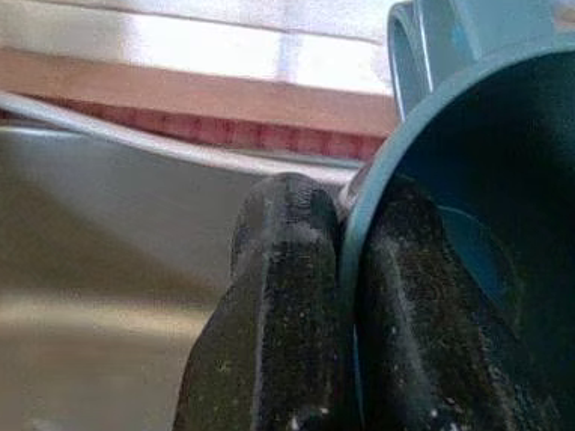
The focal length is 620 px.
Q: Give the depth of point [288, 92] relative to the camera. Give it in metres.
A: 0.397 metres.
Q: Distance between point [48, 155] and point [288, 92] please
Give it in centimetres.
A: Roughly 15.4 centimetres in a straight line.
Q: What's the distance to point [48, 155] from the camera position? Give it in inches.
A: Looks like 13.8 inches.
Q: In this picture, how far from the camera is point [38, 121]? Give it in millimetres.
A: Approximately 343 millimetres.
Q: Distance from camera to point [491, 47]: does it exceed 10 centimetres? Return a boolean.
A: False
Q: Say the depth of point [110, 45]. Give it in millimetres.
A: That's 398 millimetres.
